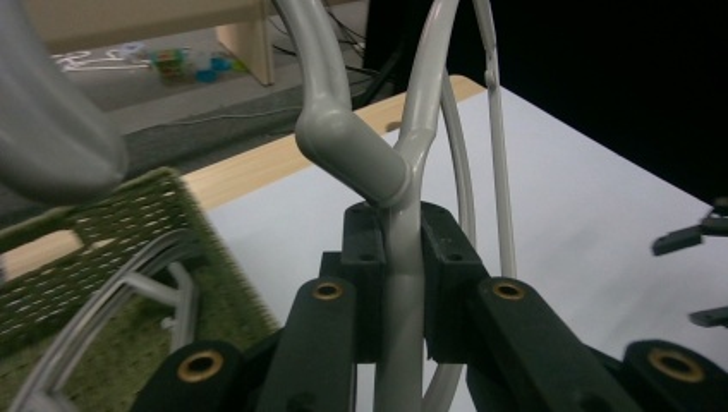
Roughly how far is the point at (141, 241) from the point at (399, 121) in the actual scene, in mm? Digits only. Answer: 450
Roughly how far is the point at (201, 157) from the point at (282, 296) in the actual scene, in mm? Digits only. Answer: 1317
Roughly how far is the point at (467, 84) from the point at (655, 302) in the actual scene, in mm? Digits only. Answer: 504
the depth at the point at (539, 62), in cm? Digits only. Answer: 112.4
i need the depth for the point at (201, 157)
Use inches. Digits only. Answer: 60.5
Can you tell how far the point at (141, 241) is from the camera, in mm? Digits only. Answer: 352
